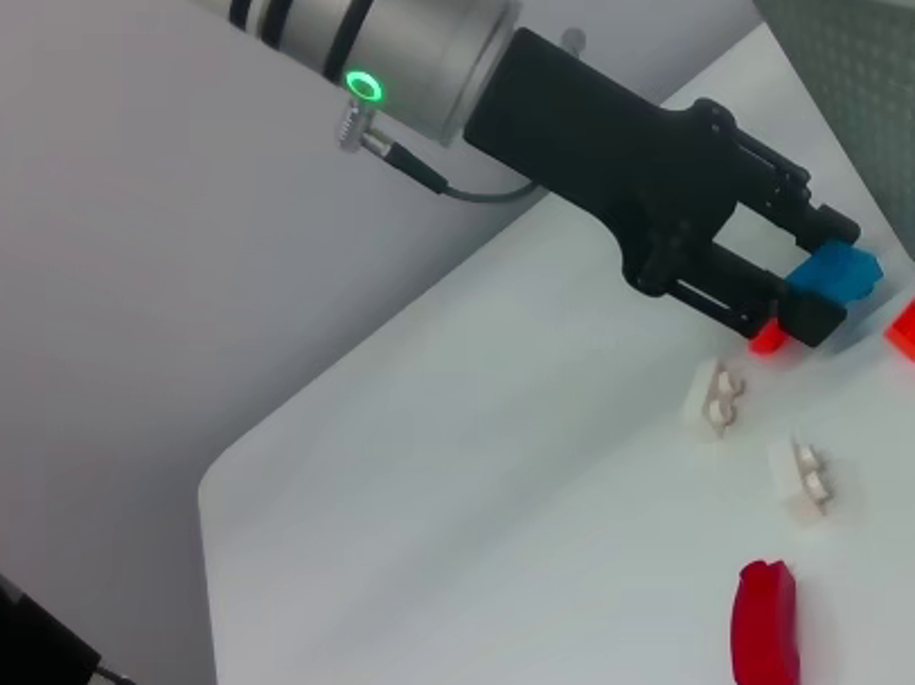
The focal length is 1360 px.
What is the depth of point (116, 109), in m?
0.73
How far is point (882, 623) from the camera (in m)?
0.40
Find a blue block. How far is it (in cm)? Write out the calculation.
Location: (844, 273)
Edge pixels: (808, 261), (873, 286)
Apparent span = √((873 - 808)² + (286 - 261)²) = 70 px
Actual span ≈ 2.6 cm
Depth = focal length · actual span / apparent span = 1360 · 2.6 / 70 = 50.5 cm
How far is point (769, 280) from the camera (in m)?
0.49
